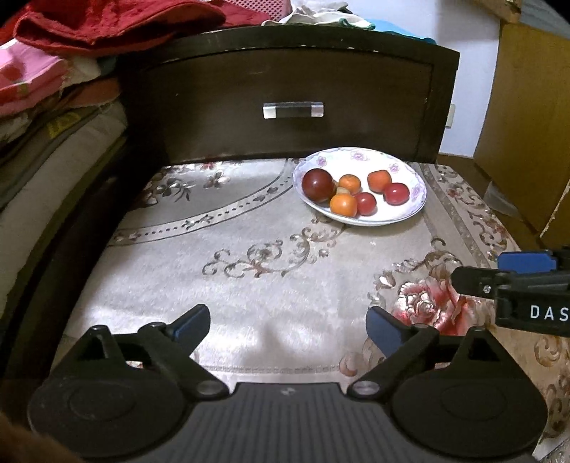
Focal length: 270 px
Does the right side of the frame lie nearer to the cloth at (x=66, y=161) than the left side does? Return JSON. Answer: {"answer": "no"}
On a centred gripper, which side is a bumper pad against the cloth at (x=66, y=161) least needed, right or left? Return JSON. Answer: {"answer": "right"}
